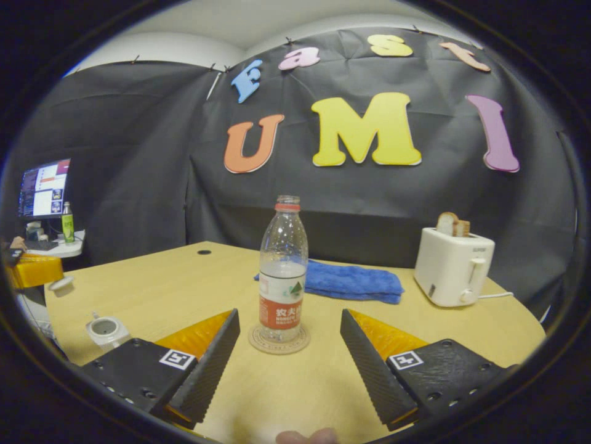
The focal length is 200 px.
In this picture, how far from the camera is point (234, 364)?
7 in.
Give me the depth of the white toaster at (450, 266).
11 in.
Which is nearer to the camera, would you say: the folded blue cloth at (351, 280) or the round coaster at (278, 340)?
The round coaster.
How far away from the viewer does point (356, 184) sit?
23 in.
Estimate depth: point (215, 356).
3 in.
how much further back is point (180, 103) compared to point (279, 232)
27 in.
